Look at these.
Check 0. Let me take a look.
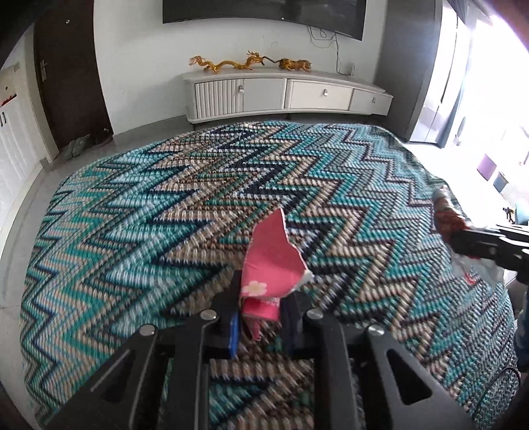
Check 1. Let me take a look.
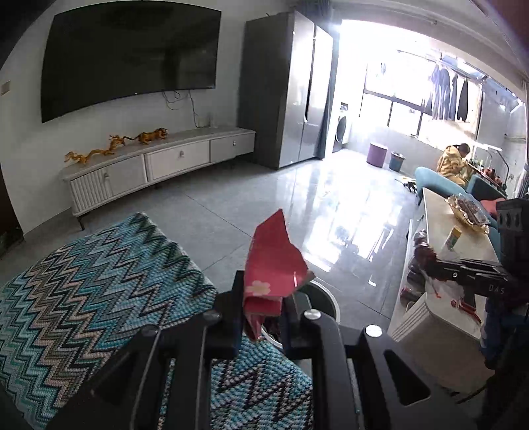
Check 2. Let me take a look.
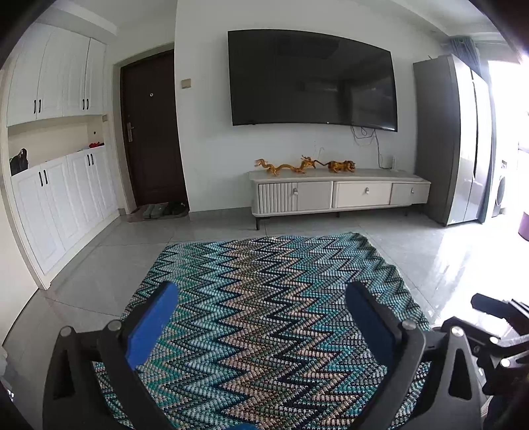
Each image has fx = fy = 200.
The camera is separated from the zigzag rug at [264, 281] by 0.414 metres.
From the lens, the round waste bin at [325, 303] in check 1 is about 0.562 metres away.
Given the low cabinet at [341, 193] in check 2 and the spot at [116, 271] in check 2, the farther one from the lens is the low cabinet at [341, 193] in check 2.
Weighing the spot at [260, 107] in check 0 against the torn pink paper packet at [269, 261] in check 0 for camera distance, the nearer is the torn pink paper packet at [269, 261] in check 0.
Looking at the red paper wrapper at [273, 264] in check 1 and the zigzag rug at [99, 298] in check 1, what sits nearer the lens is the red paper wrapper.
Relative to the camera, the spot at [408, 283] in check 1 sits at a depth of 0.740 metres.
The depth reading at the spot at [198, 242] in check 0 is 0.148 metres.
